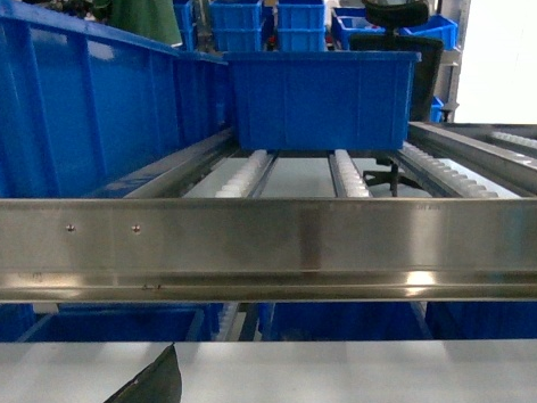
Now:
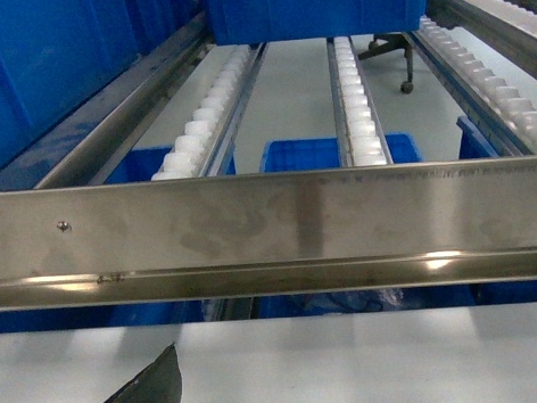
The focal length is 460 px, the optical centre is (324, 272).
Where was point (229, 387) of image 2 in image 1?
[238, 387]
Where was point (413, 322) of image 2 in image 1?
[396, 348]
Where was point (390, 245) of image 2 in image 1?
[379, 261]
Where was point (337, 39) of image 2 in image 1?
[337, 150]
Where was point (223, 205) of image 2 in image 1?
[257, 219]
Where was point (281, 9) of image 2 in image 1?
[294, 126]
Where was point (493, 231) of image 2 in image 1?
[455, 253]
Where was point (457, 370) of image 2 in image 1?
[433, 382]
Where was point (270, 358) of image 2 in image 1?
[274, 368]
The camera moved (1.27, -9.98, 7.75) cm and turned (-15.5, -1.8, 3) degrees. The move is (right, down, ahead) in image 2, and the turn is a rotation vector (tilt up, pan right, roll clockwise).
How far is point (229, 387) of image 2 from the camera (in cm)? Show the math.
Same point in image 1: (238, 387)
Lens distortion: small
Without the rotation = (238, 387) rotated by (15.5, 1.8, -3) degrees = (258, 264)
Parallax in y = 264 - 387 = -123 px
Pixels from centre = 264 - 272 = -8 px
Depth = (focal length · move down - pixels from centre · move ahead) / parallax = (460 · (-9.98) - (-8) · 7.75) / (-123) = (-4590.8 - (-62)) / (-123) = -4528.8 / (-123) = 36.8 cm
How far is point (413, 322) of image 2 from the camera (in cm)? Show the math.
Same point in image 1: (396, 348)
Lens distortion: small
Without the rotation = (396, 348) rotated by (15.5, 1.8, -3) degrees = (411, 219)
Parallax in y = 219 - 322 = -103 px
Pixels from centre = 219 - 272 = -53 px
Depth = (focal length · move down - pixels from centre · move ahead) / parallax = (460 · (-9.98) - (-53) · 7.75) / (-103) = (-4590.8 - (-410.75)) / (-103) = -4180.05 / (-103) = 40.6 cm
